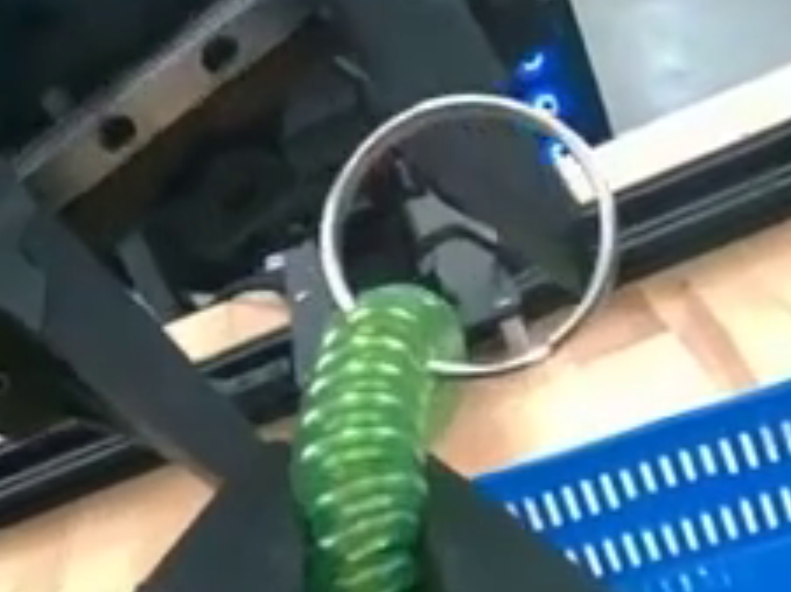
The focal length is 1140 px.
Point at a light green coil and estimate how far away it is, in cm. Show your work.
Location: (379, 404)
Endpoints: (291, 482), (422, 505)
Span in the image = sqrt((422 - 291)^2 + (505 - 482)^2) = 133 px
True span: about 1.1 cm
Distance = focal length * true span / span in the image = 1140 * 1.1 / 133 = 9.4 cm
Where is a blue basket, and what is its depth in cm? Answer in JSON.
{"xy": [785, 516], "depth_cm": 41.5}
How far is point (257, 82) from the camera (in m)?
0.191
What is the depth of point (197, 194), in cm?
20.0
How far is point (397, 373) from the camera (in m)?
0.100
